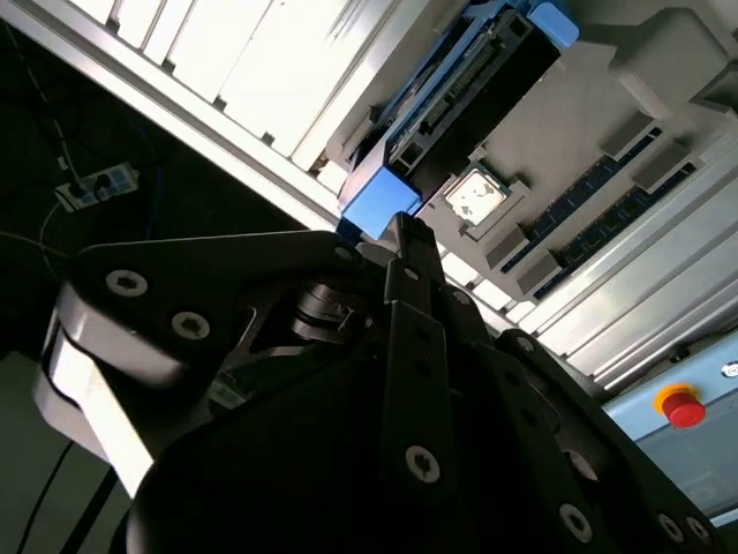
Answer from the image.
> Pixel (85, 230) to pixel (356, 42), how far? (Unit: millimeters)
It's about 1254 millimeters.
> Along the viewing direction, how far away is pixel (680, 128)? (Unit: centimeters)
Maybe 30.0 centimeters.
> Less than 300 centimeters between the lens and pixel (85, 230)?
yes
